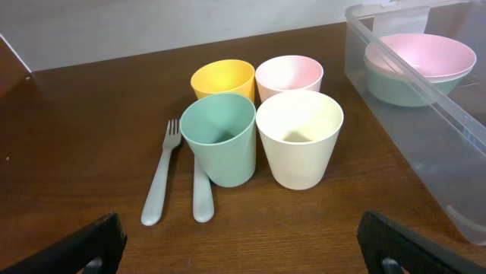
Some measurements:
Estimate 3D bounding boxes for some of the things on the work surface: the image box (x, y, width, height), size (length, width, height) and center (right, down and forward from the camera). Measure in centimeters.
white cup: [256, 91, 88, 99]; [7.6, 7.2, 8.4]; [5.8, 1.0, 25.3] cm
green cup: [180, 93, 76, 94]; [7.6, 7.1, 8.4]; [-1.8, 1.0, 27.0] cm

